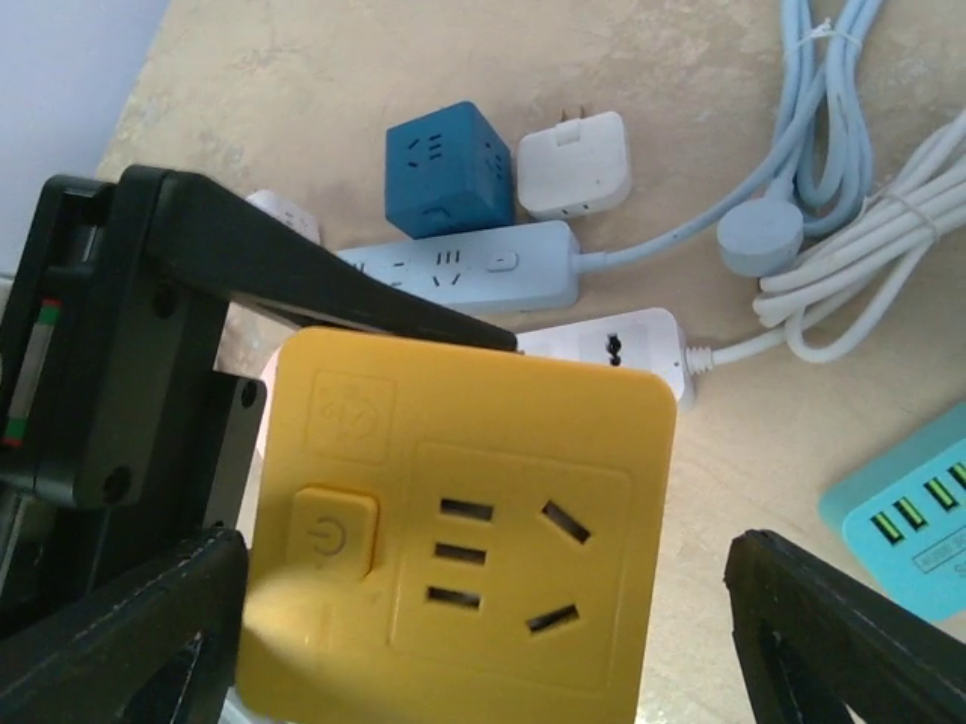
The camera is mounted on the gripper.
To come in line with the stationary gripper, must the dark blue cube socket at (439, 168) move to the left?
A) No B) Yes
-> A)
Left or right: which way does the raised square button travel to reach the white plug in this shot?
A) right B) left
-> A)
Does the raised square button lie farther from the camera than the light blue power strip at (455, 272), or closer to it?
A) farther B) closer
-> B)
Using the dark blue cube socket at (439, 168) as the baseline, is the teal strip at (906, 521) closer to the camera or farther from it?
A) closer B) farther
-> A)
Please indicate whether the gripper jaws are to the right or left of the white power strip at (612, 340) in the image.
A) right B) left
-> B)
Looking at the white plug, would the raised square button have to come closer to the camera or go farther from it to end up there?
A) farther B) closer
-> A)
